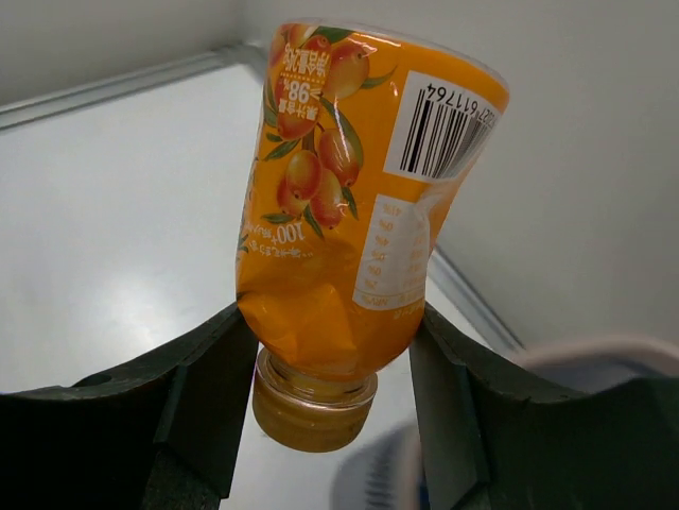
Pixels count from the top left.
For the bottle at (378, 119), the width is 5.2 cm.
The bottle at (378, 119) appears at a camera distance of 9.1 cm.
